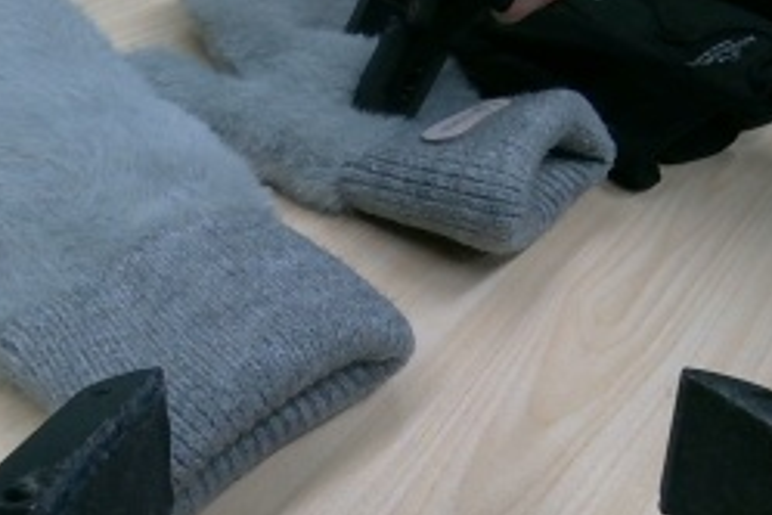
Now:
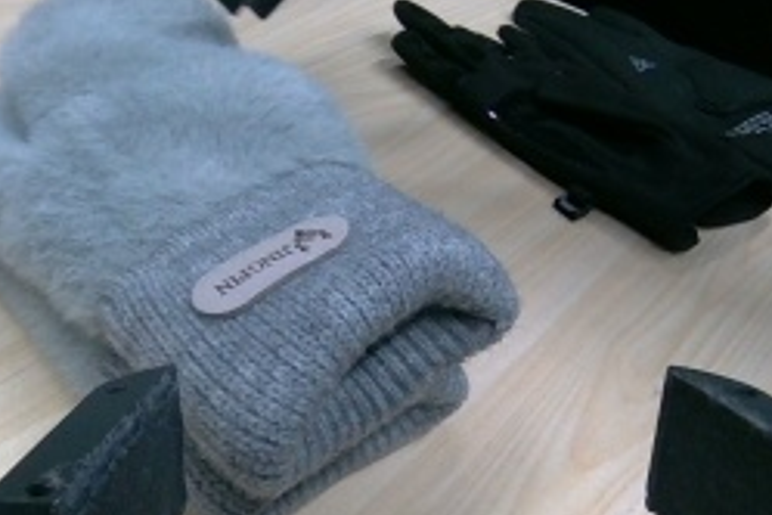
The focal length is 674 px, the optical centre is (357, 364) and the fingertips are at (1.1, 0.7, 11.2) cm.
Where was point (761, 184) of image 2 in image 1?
[724, 117]
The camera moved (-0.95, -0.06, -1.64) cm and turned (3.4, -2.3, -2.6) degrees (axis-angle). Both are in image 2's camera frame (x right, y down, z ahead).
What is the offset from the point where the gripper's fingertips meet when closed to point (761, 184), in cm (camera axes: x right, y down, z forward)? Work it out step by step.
Same point in image 1: (724, 117)
Lens distortion: small, but there's too little parallax to triangulate reliably
Depth ≈ 29.4 cm
Right of the camera ≈ 17.8 cm
Down from the camera ≈ -7.9 cm
From the fingertips = (right, down, depth) − fingertips = (17.8, -7.9, 29.4) − (1.1, 0.7, 11.2) = (16.7, -8.6, 18.2) cm
Between the fingers? no
